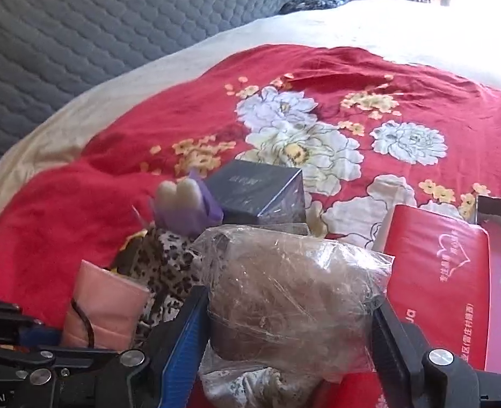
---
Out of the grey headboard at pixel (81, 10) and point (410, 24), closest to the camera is the grey headboard at pixel (81, 10).
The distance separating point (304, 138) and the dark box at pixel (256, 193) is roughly 19 cm.
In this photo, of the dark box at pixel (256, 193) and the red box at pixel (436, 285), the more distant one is the dark box.
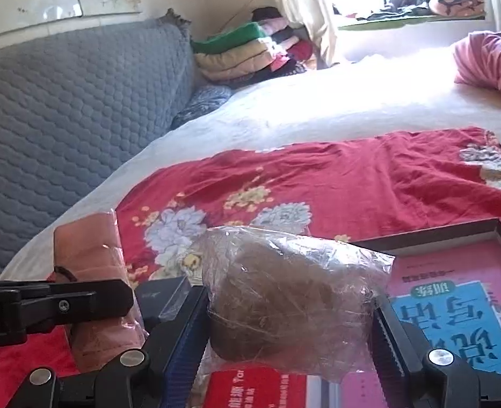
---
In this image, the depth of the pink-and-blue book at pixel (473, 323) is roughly 25 cm.
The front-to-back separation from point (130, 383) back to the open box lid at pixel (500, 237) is 24 cm.
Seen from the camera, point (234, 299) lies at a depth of 10 cm.
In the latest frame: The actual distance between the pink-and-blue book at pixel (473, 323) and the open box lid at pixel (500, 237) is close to 13 cm.
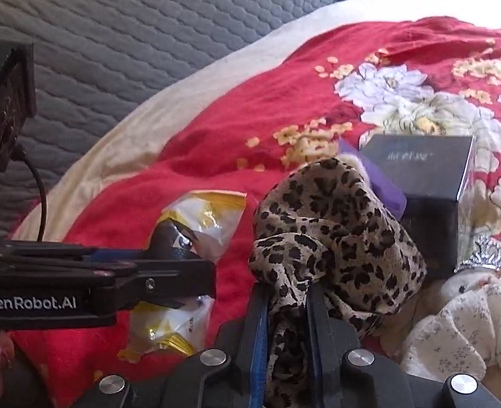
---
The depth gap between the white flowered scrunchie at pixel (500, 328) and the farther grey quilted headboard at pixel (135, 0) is 52 cm.
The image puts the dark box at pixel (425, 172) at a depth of 16 cm.
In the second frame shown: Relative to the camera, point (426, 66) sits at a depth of 126 cm.
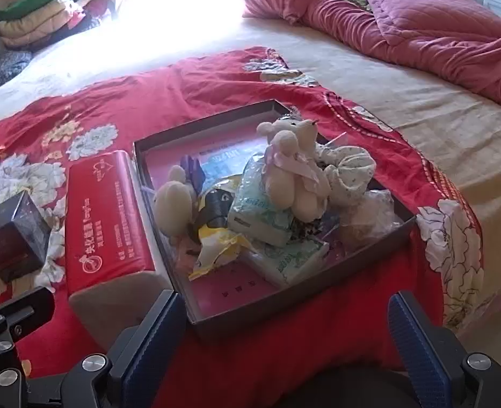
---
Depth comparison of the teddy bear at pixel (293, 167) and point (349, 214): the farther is point (349, 214).
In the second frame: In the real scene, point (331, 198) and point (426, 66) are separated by 116 cm, point to point.
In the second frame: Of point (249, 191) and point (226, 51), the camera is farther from point (226, 51).
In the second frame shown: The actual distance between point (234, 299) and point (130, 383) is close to 4 cm.
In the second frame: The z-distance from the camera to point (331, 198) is 54 cm.
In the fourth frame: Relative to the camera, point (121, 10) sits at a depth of 220 cm.
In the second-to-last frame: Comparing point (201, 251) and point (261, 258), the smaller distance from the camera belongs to point (261, 258).
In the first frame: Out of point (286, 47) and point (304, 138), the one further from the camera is point (286, 47).
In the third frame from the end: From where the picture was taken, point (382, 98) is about 97 cm away.
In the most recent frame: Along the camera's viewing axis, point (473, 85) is 54 cm out.
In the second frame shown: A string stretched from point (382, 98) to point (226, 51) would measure 124 cm.
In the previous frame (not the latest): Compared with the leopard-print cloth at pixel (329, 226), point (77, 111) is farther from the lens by 43 cm.
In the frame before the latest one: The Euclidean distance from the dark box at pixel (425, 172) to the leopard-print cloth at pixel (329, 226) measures 7 cm.
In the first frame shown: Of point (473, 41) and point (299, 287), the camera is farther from point (473, 41).
